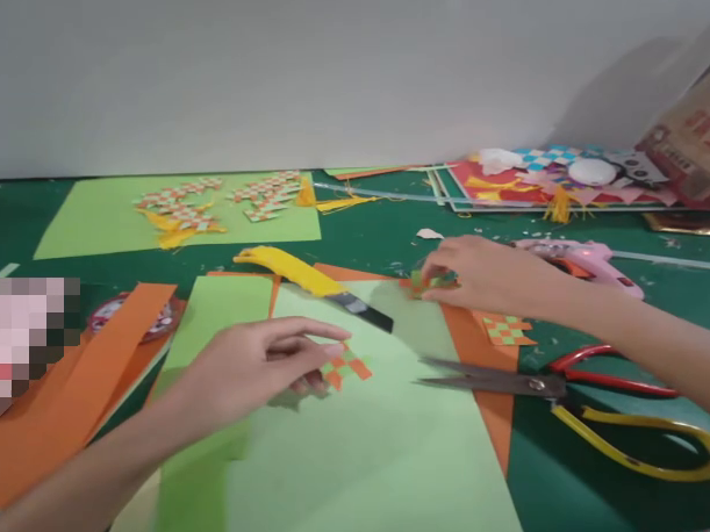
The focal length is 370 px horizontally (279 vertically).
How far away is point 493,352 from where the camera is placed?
0.302 meters

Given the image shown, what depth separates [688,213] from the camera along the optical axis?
1.653 ft

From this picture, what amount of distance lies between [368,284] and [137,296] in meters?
0.213

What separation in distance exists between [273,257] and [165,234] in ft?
0.472

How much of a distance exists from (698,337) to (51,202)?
64.7 centimetres

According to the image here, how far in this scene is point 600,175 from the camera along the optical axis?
50.3 centimetres

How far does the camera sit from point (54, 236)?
0.413m

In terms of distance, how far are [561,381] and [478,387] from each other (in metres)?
0.061

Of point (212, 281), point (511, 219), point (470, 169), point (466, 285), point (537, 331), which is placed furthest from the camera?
point (470, 169)

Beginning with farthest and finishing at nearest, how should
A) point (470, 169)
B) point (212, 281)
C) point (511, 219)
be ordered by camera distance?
point (470, 169)
point (511, 219)
point (212, 281)

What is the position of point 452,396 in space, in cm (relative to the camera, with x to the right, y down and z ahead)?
(7.1, 12.7, 26.5)

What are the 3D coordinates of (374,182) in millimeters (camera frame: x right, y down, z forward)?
(28, -154, 547)

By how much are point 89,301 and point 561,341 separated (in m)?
0.417

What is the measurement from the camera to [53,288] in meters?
0.307

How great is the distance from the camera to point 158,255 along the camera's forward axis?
39.7cm

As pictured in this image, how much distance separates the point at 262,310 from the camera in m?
0.333

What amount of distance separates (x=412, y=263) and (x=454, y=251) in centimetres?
9.6

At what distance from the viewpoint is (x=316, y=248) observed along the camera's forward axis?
41.9 cm

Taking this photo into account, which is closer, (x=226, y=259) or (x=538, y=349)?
(x=538, y=349)

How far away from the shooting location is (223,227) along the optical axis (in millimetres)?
439

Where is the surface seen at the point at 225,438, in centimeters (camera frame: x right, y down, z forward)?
(-8.5, 15.0, 23.0)

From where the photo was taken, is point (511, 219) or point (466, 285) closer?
point (466, 285)

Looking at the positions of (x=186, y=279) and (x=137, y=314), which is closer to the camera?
(x=137, y=314)
